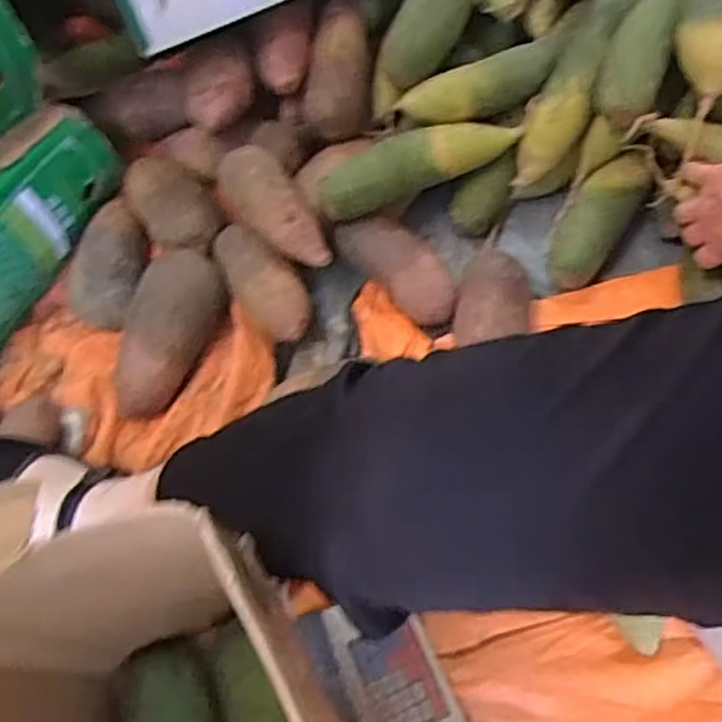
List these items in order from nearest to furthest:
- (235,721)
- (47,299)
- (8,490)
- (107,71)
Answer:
(8,490), (235,721), (47,299), (107,71)

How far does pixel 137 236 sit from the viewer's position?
2.465 ft

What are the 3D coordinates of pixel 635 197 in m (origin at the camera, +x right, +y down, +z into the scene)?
(0.275, -0.164, 0.718)

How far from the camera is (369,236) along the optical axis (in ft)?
2.348

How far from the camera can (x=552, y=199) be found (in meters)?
0.784

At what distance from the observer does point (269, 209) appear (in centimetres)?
69.3

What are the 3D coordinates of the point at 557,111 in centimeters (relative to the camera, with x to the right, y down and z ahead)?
(19.5, -24.8, 71.2)

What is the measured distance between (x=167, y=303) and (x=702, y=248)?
488 millimetres

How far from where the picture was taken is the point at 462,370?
0.306 metres

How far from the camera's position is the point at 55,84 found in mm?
779

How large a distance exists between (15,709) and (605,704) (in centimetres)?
44.0

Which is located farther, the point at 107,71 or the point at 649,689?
the point at 107,71

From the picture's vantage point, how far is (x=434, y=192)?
2.483ft

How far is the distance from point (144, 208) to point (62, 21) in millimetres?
325

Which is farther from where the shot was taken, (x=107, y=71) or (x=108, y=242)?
(x=107, y=71)

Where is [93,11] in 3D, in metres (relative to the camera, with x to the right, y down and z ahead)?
(-0.323, -0.423, 0.885)

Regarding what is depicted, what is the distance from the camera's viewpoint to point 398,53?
70.1cm

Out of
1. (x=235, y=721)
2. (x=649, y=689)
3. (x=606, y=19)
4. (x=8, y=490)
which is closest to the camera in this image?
(x=8, y=490)

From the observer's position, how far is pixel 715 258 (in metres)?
0.623

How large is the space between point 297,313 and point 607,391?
17.11 inches

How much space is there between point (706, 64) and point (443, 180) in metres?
0.256

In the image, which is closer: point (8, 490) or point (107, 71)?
point (8, 490)

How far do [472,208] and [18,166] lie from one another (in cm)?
43.6
